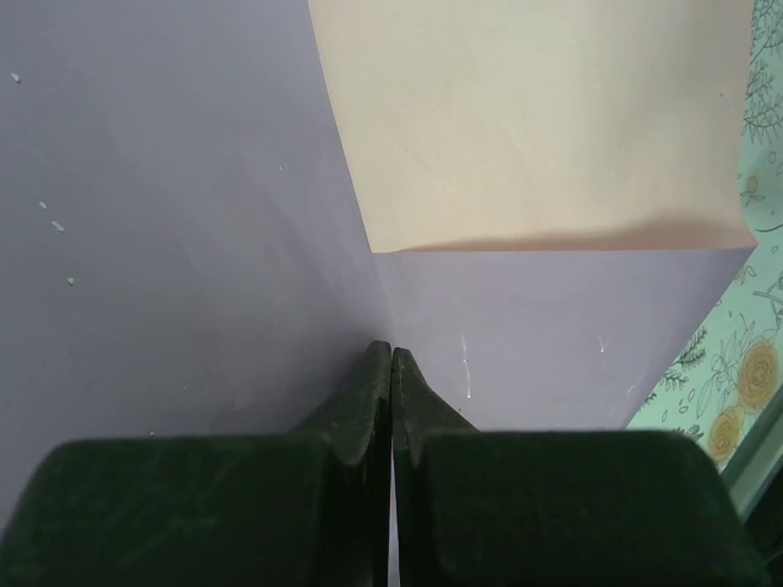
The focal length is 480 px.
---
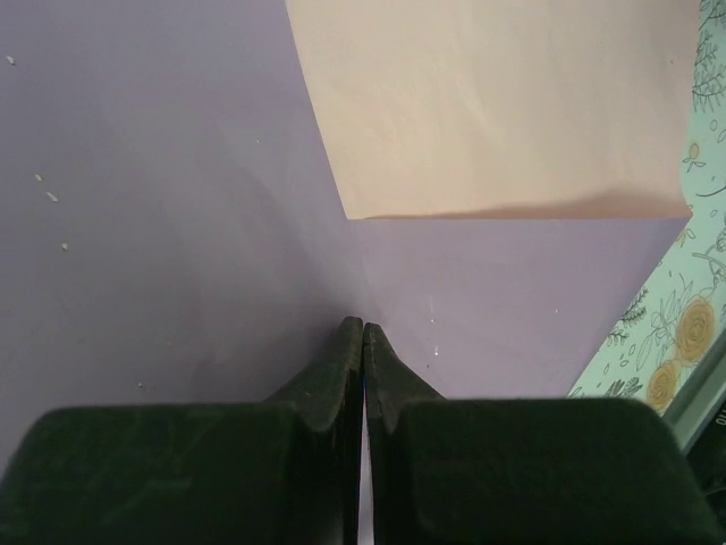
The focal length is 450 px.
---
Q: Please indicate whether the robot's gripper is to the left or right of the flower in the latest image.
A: Left.
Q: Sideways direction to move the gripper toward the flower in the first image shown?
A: Right.
